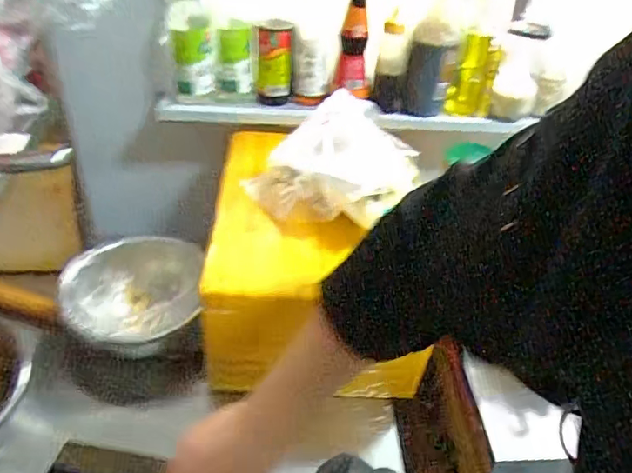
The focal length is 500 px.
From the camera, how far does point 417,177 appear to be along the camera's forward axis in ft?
2.187

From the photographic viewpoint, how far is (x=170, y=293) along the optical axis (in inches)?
33.68

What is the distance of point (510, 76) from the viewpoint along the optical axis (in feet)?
2.905

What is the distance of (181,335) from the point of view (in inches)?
27.43

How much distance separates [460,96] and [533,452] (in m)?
0.568

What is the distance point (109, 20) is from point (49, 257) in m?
0.406

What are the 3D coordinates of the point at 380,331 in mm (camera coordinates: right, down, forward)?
(57, 84, 443)

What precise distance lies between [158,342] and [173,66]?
1.415ft

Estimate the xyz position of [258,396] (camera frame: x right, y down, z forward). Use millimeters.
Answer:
(-55, 155, 487)

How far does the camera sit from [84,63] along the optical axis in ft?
2.500

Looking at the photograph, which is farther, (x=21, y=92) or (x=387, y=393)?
(x=387, y=393)

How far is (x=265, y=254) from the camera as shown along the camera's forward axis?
2.104 ft

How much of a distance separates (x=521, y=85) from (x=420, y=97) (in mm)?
188

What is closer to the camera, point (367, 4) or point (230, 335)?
point (230, 335)

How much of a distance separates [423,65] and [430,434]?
615 mm

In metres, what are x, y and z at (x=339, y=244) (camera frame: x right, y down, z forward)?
(0.030, 0.011, 0.649)

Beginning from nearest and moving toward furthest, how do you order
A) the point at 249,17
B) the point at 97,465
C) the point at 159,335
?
the point at 97,465 → the point at 159,335 → the point at 249,17

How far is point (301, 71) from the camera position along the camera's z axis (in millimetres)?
833

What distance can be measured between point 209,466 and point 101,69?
609mm

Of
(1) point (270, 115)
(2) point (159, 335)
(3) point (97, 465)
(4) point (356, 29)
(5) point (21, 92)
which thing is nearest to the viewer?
(5) point (21, 92)

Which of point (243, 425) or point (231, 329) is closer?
point (243, 425)

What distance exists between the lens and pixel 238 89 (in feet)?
2.834

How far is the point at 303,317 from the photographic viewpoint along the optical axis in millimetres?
612
